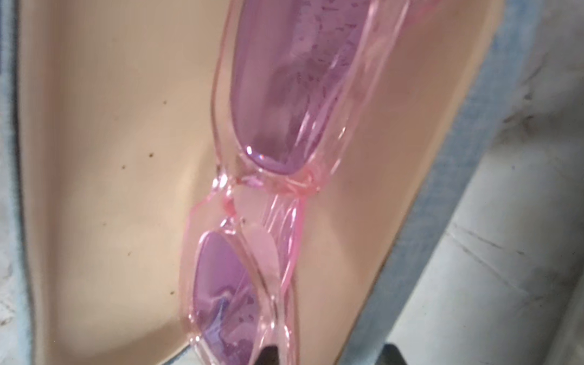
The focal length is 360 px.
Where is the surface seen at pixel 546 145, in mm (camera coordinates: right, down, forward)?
(79, -11, 105)

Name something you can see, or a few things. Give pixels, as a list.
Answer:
- denim-blue case (111, 59)

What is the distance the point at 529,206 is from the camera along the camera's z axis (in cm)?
11.5

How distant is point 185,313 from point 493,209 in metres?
0.115

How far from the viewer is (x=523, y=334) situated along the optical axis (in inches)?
5.42

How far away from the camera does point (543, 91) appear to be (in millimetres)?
99

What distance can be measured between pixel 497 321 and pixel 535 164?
0.063 metres

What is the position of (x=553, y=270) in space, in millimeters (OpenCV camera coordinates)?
(94, 29, 123)

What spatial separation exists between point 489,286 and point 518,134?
56 mm

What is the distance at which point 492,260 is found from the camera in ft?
0.414

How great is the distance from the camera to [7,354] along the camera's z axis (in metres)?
0.198

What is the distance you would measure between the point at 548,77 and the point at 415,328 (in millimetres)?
99

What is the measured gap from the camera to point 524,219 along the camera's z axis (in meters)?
0.117

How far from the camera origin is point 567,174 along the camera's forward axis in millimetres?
108

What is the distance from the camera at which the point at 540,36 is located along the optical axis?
9.3 cm
